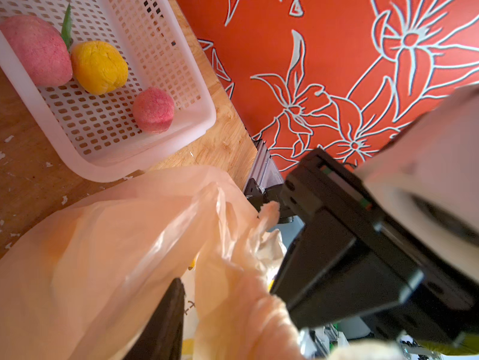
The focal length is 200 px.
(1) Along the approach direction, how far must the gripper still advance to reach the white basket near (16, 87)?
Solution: 4.3 in
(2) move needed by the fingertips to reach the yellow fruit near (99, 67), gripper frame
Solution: Left by 5.9 in, up by 3.4 in, forward by 9.1 in
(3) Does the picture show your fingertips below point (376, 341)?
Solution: No
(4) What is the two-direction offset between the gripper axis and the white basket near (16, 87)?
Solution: Left by 6.1 in, up by 2.9 in
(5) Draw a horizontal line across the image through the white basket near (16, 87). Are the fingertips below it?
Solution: Yes
